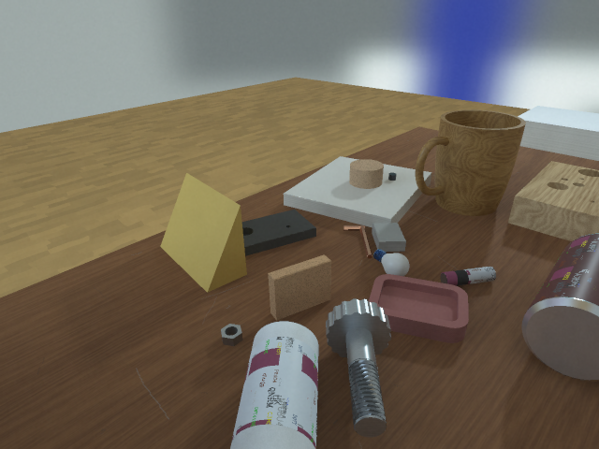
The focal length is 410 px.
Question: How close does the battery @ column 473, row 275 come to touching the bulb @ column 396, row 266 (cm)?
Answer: 3.0 centimeters

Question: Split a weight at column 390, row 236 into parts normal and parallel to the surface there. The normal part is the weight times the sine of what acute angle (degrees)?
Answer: 88°

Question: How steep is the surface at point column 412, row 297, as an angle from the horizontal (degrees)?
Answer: 0°

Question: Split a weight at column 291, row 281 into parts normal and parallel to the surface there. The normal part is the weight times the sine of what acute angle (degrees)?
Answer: 0°

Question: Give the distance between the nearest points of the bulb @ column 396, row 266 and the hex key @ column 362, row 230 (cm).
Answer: 1.1 centimeters

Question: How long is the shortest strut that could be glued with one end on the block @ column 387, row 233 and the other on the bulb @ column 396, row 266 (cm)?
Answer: 1.8 centimeters

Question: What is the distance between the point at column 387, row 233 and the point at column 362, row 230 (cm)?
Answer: 3.5 centimeters

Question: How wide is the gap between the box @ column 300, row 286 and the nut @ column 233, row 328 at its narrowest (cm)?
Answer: 3.2 centimeters

